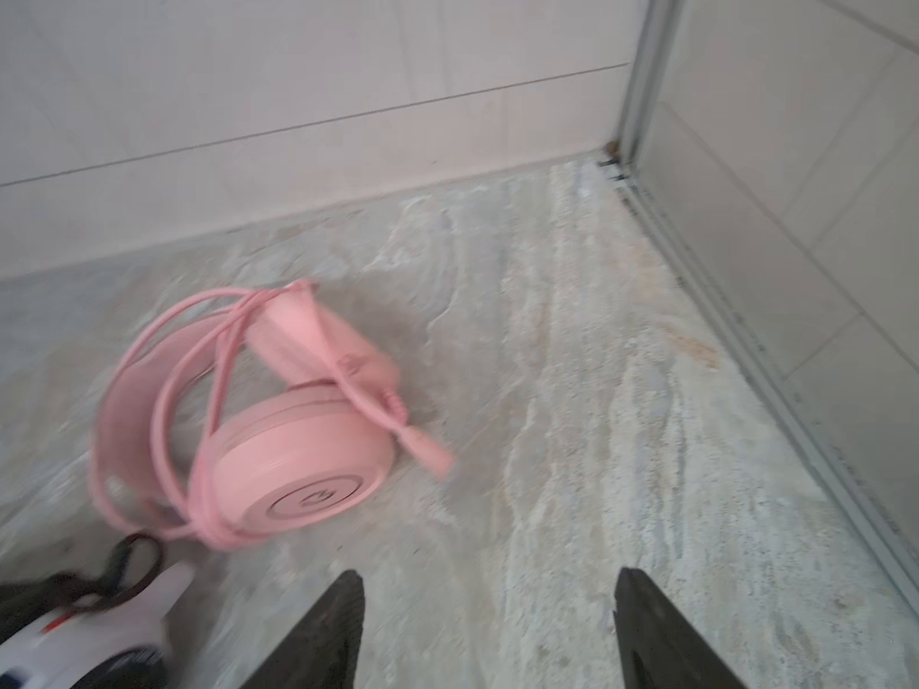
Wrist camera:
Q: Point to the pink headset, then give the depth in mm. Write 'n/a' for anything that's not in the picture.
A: 292,454, 199 mm
